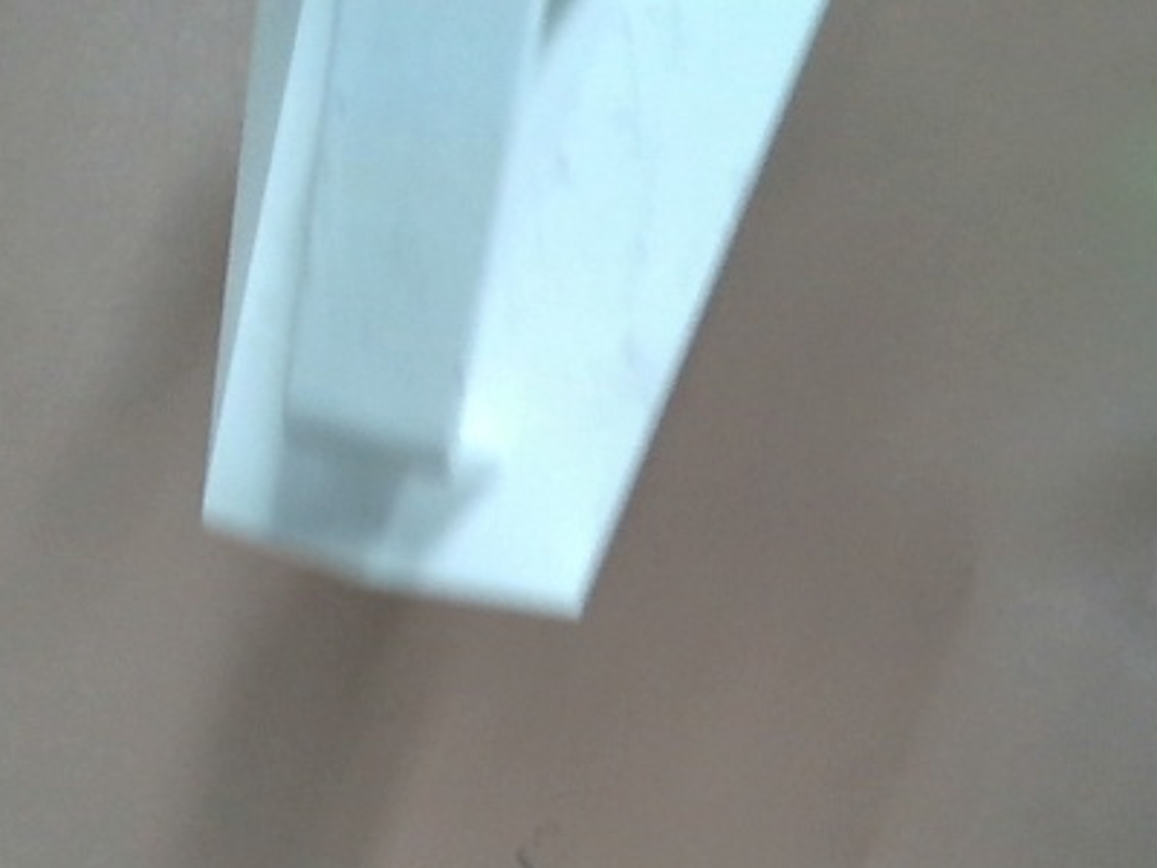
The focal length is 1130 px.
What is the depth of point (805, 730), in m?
0.577
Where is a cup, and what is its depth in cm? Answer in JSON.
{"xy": [496, 241], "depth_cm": 21.2}
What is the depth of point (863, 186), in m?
0.579
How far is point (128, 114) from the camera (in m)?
0.474
